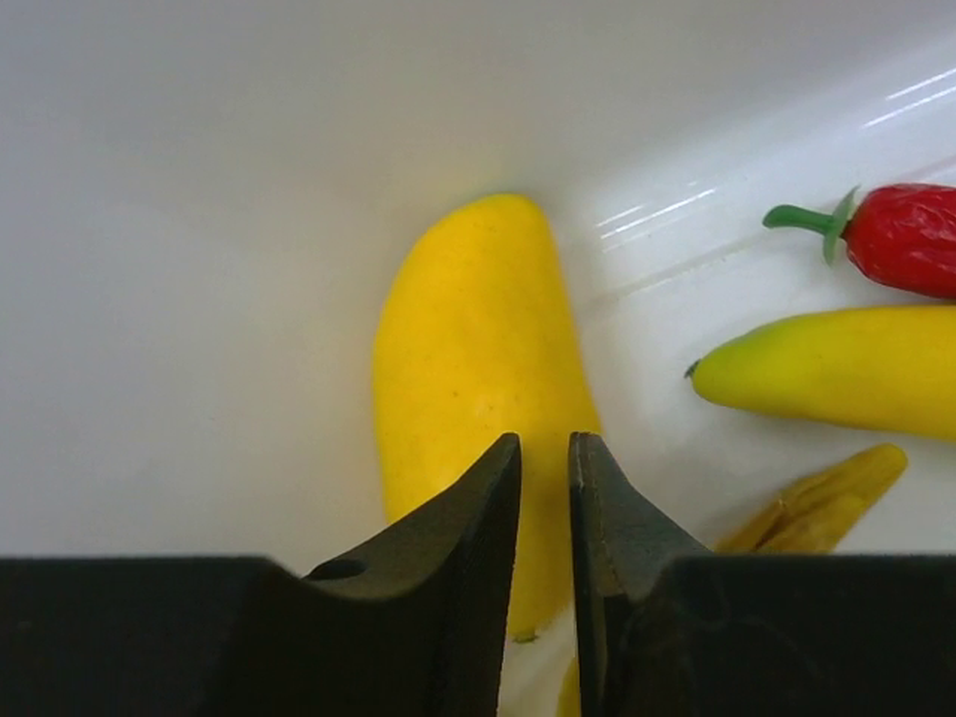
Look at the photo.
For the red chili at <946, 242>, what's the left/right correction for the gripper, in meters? It's 0.091 m right.
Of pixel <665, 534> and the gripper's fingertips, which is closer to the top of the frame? The gripper's fingertips are nearer the top of the frame than pixel <665, 534>.
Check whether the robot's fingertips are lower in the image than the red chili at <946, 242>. Yes.
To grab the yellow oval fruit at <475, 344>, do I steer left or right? Left!
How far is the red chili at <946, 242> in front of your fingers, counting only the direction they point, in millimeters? 32 mm in the pointing direction.
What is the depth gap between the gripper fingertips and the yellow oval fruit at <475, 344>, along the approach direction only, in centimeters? The yellow oval fruit at <475, 344>: 2.6 cm.
